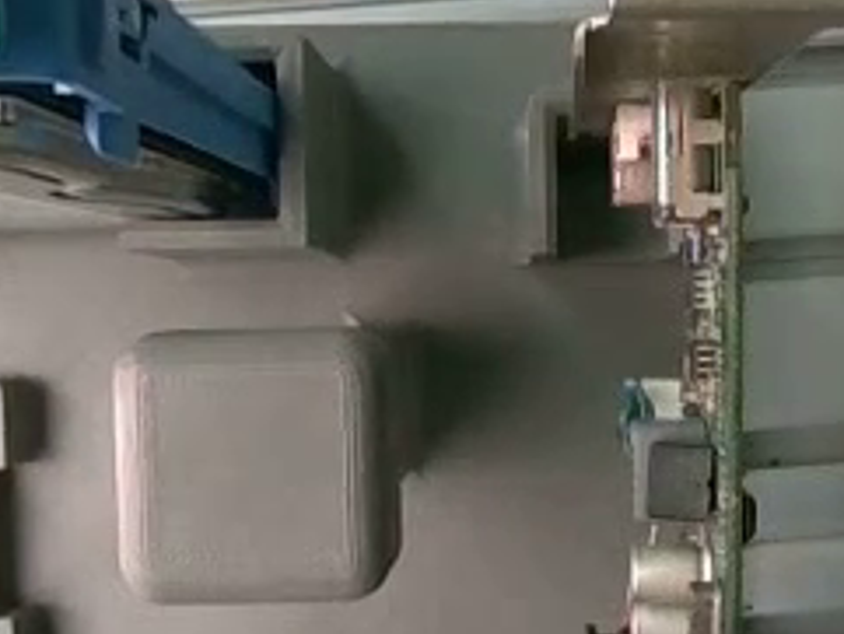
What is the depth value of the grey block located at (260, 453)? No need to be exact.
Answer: approximately 145 mm
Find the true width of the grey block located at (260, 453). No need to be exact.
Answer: approximately 30 mm
